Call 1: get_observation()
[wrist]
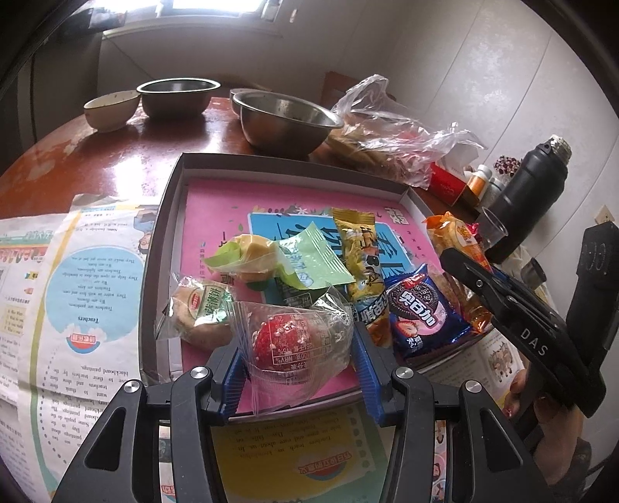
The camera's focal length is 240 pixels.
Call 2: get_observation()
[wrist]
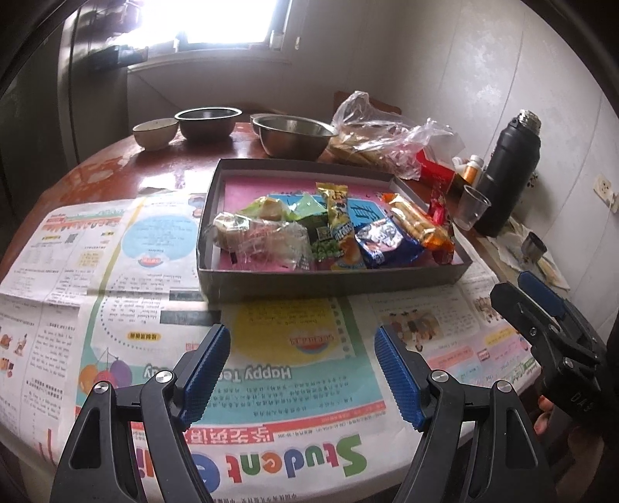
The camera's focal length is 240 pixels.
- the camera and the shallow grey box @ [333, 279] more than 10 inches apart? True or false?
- false
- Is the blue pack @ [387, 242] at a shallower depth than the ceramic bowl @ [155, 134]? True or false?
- true
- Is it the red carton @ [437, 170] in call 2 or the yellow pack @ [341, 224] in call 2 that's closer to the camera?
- the yellow pack
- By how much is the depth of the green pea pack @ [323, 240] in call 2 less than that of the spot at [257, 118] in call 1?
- 1.5 inches
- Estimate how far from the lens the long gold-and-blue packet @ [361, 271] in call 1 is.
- ~5.9 inches
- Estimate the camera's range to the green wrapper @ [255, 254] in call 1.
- ~5.7 inches
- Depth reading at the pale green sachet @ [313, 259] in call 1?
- ~6.0 inches
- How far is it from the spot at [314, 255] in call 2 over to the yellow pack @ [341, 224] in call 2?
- ~1.6 inches
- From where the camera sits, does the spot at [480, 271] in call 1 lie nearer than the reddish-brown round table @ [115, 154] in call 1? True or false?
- true
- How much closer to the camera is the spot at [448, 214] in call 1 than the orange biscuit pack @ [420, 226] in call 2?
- 2.4 inches
